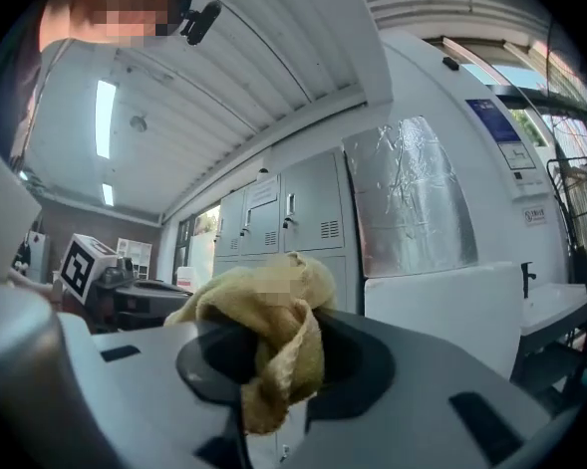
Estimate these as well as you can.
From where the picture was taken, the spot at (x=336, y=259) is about 523 mm away.
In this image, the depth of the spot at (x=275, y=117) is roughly 1419 mm.
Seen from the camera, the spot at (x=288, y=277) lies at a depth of 90 mm.
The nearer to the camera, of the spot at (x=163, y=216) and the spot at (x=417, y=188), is the spot at (x=417, y=188).
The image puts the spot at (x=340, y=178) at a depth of 576 mm.
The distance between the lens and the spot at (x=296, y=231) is 641 mm.
